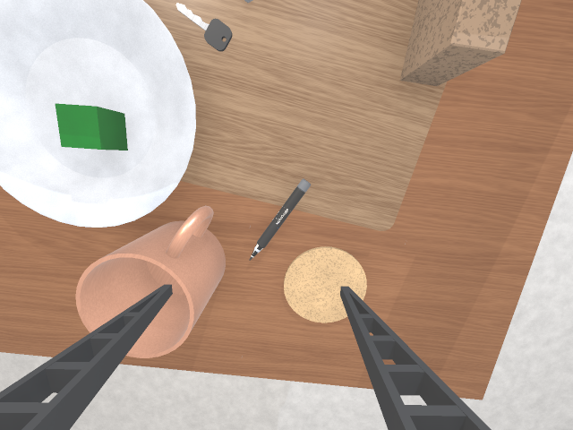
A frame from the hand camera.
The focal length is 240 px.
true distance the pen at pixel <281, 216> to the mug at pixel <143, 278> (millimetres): 154
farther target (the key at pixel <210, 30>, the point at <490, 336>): point at <490, 336>
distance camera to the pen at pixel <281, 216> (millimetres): 230
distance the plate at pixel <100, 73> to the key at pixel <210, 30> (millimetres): 104
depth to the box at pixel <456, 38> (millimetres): 140
